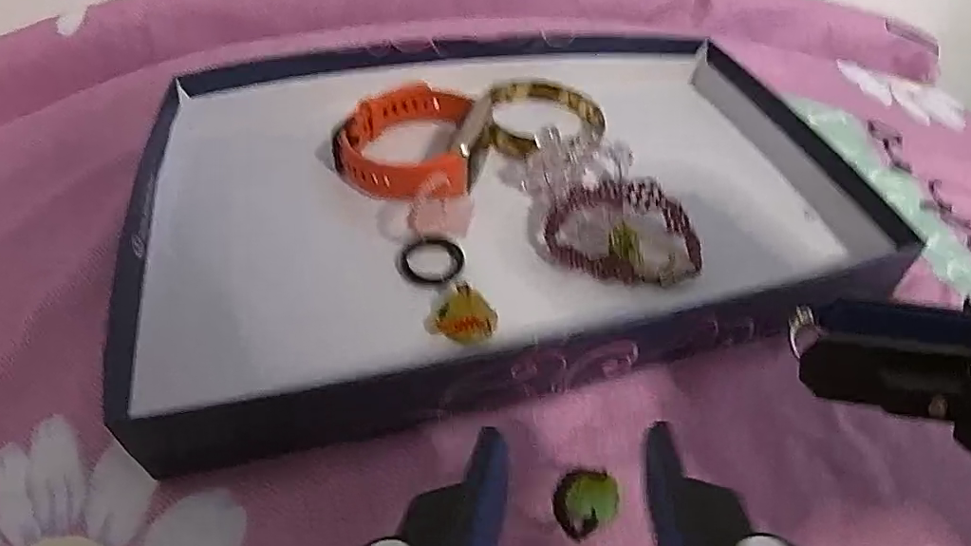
Operator: Where along the depth axis is the small green pendant, counting from the camera? [mm]
Robot: 143
Operator: Grasp planning: width of the small green pendant? [mm]
Robot: 19
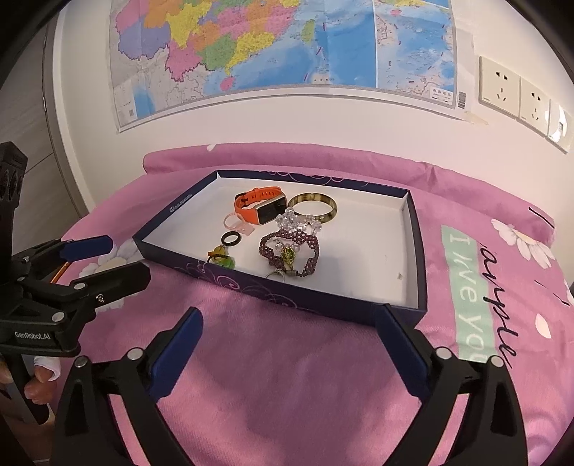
Operator: Where along the depth axis is the navy box lid tray, counting from the camera? [mm]
Robot: 151
Operator: Grasp planning: width of the orange watch? [mm]
Robot: 63
